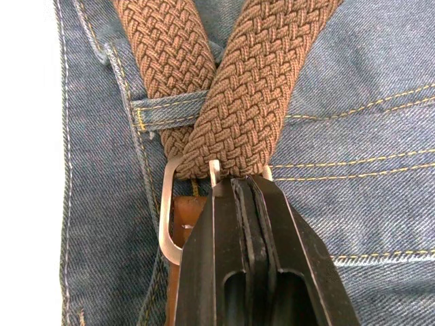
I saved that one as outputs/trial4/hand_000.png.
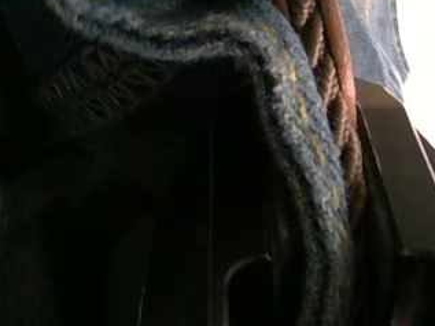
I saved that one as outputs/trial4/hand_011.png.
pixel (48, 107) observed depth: 3.1 in.
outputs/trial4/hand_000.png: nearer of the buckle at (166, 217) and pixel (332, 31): The buckle at (166, 217).
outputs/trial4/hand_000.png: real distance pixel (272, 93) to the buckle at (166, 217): 2.2 in.
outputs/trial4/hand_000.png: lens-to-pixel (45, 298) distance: 3.8 in.
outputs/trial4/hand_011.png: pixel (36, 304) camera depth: 3.1 in.
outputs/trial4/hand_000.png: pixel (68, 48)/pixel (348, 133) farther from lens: Pixel (68, 48).
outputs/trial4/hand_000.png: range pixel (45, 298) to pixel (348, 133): 5.3 in.
